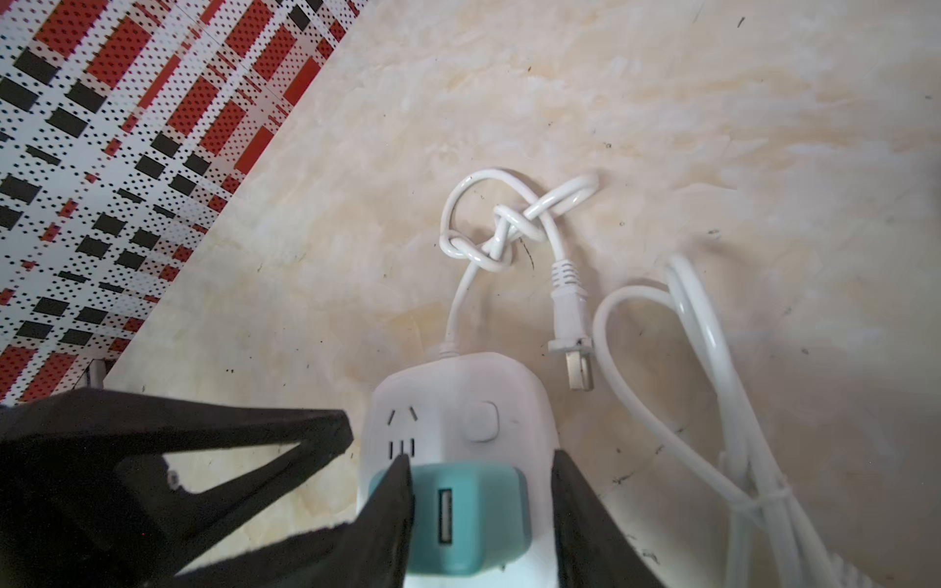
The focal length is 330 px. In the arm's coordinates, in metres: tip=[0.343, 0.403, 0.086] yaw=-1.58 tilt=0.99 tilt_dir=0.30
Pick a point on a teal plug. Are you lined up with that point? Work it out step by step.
Teal plug: at (472, 533)
Spot straight below the gripper: (525, 473)
Gap right in the picture ≈ -0.006 m
Gap up in the picture ≈ -0.014 m
Picture right, in the arm's axes = (cos(yaw), sin(yaw)) = (cos(-1.58), sin(-1.58)) = (-0.009, -1.000)
Picture up, in the arm's axes = (-sin(yaw), cos(yaw)) = (1.000, -0.009)
Move = gap right × picture right + gap up × picture up = -0.006 × (-0.009, -1.000) + (-0.014) × (1.000, -0.009) = (-0.014, 0.006) m
Goal = tip + move = (0.343, 0.403) + (-0.014, 0.006) = (0.329, 0.409) m
Length of the move = √((-0.014)² + 0.006²) = 0.015 m
Lined up (within 0.02 m)? 0.015 < 0.02, so yes
